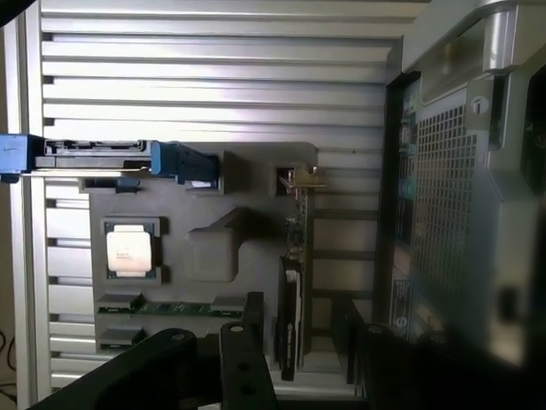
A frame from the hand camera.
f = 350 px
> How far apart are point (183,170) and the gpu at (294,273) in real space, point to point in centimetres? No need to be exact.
11 cm
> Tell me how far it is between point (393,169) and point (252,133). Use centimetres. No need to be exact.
13 cm
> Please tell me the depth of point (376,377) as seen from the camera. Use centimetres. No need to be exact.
8 cm
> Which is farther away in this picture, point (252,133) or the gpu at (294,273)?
Point (252,133)
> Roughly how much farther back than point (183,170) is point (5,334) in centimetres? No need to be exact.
119 cm
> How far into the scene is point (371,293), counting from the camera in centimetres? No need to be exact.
34 cm
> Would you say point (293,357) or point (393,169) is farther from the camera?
Point (393,169)
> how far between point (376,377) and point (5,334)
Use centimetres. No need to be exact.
179 cm
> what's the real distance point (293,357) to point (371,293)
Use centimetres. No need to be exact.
11 cm
